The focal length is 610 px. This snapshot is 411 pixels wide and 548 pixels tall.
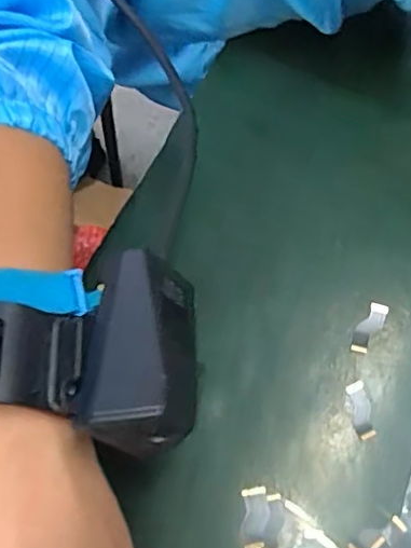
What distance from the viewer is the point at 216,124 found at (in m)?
0.339

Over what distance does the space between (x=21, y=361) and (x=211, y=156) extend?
0.559ft

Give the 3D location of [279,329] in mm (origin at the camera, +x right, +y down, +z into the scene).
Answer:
(38, 29, 300)

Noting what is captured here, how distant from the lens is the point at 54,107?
0.290 meters

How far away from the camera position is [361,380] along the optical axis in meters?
0.284

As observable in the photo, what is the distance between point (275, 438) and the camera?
278mm

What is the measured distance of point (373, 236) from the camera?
1.042 ft

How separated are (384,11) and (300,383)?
22.7cm

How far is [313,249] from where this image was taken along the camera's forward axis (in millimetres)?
315

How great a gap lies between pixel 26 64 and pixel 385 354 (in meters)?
0.205

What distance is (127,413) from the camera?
0.596 feet

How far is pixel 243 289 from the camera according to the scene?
310mm

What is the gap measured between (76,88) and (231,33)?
11.1cm

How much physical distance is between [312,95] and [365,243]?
9.2 centimetres

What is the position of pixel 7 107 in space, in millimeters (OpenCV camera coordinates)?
(-81, -67, 273)

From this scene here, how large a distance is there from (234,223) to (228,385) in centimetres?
8.5

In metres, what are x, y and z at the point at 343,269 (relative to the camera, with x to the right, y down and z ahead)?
(0.071, -0.001, 0.309)

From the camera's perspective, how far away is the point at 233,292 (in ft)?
1.016
